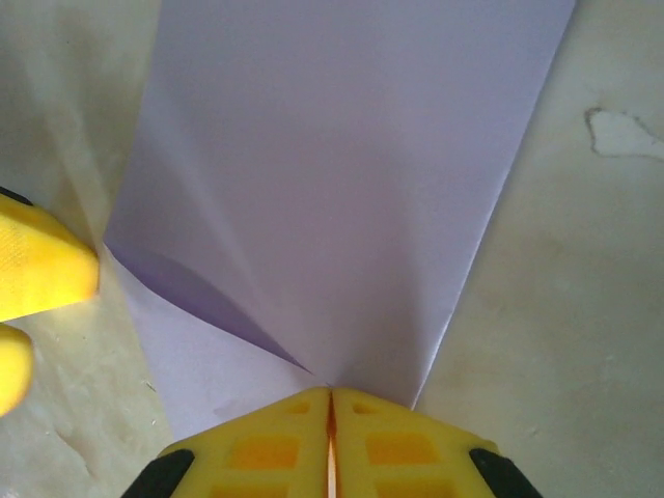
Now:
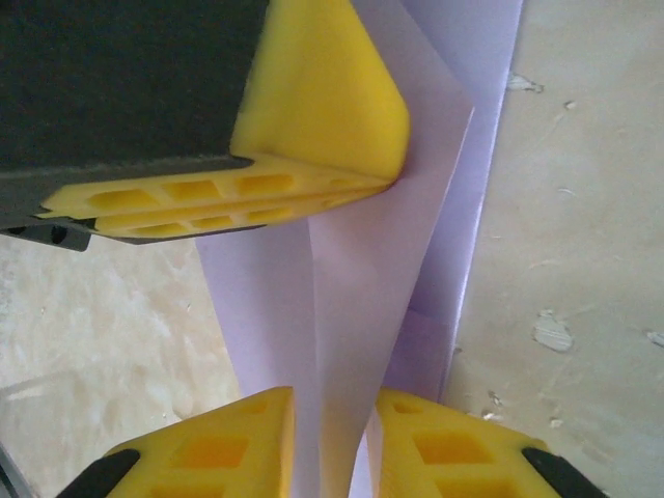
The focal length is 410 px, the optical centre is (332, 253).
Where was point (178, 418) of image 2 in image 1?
[61, 438]
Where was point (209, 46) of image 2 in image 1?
out of view
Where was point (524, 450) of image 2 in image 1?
on the gripper
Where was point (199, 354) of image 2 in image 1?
[73, 384]
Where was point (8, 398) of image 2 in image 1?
out of view
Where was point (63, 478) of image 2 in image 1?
out of view
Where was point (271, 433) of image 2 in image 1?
on the gripper
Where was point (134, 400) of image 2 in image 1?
[16, 414]
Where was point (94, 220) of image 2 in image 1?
moved
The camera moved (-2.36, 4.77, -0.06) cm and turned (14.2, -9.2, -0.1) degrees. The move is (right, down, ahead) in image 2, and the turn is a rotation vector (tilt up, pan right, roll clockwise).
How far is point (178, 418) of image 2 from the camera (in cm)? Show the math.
In image 1: (61, 438)
Lens distortion: small
Without the rotation = (61, 438) rotated by (-14.2, 9.2, 0.1) degrees = (115, 552)
Parallax in y = 552 - 418 = 134 px
Pixels from centre = 552 - 253 = 299 px
Depth = (focal length * move down - pixels from centre * move ahead) / parallax = (410 * 4.77 - 299 * (-0.06)) / 134 = (1955.7 - (-17.94)) / 134 = 1973.64 / 134 = 14.7 cm
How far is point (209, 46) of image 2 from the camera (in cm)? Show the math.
In image 1: out of view, so can't triangulate
Depth ≈ 5.2 cm
